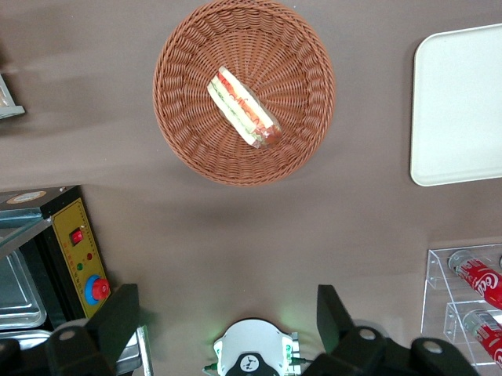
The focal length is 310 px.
Which way, and how far, should the hand shift sideways to be centered on the basket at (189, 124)? Answer in centimetres.
=> Left by 10.0 centimetres
How far in the gripper's pointing direction does the basket lie beyond the fingertips? Answer in centimetres.
=> About 40.5 centimetres
Quick sanity check: is the sandwich closer than 20 centimetres to the end effector tips?
=> No
What's the vertical misalignment between the gripper heading and the basket, seen in the wrist cam? Answer in centimetres.
=> Up by 10.8 centimetres
